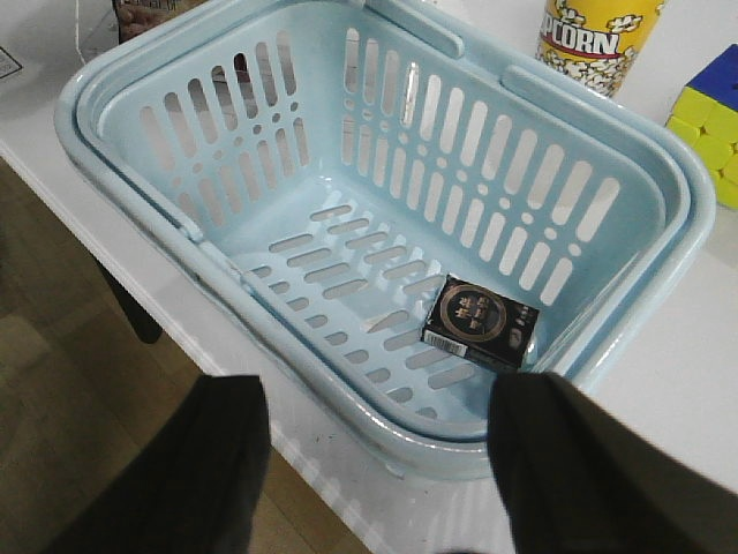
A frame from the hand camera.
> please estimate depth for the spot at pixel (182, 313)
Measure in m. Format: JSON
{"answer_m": 0.445}
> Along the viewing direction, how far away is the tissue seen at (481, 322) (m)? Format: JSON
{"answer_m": 0.409}
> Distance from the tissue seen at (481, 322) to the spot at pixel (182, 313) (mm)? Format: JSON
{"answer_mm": 229}
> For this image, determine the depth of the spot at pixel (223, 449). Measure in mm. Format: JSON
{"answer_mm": 88}
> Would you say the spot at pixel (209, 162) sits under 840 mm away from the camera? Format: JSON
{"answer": true}
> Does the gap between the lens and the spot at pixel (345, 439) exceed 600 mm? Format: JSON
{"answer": false}
